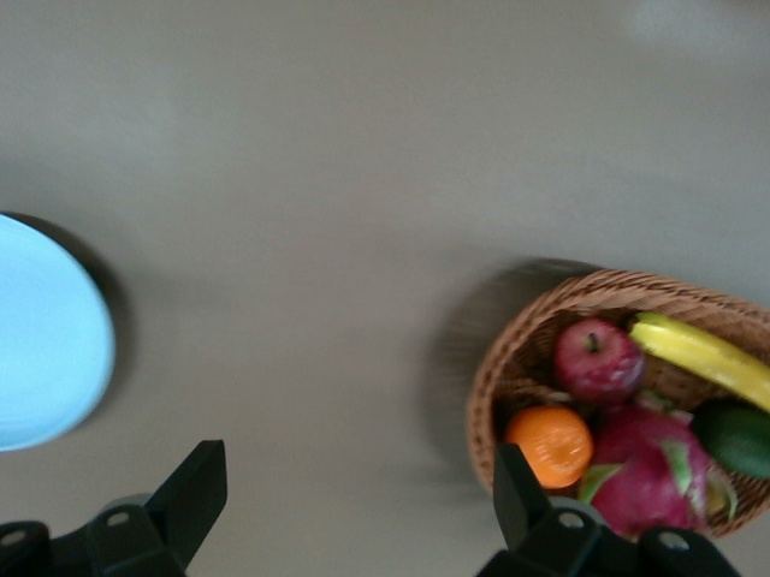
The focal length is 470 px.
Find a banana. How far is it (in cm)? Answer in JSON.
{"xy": [680, 343], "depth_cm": 40.7}
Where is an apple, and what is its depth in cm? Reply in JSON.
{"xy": [597, 360], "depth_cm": 38.2}
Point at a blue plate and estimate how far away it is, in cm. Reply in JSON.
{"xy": [57, 335], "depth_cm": 38.7}
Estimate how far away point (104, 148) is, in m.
0.37
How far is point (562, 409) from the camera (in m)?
0.41
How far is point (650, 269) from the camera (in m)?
0.45
